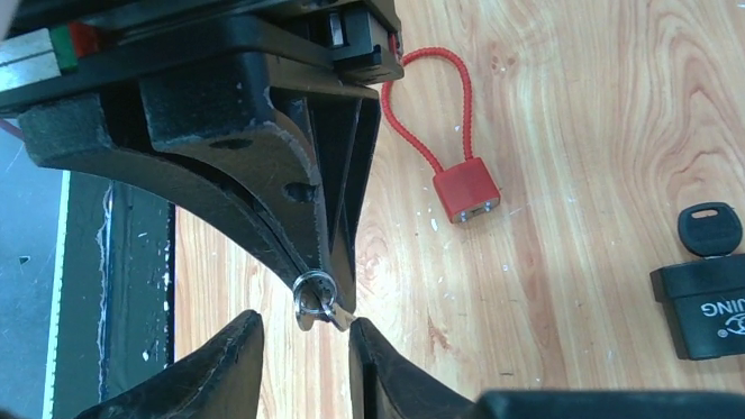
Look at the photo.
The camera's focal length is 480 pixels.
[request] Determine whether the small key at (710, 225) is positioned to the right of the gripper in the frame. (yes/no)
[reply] yes
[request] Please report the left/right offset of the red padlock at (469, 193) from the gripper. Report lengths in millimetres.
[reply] My estimate is 96 mm right.
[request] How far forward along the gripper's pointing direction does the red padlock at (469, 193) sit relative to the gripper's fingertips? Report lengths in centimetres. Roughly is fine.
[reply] Around 15 cm forward.
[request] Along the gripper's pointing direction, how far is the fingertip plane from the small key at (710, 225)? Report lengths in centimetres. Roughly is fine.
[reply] The small key at (710, 225) is 9 cm ahead.
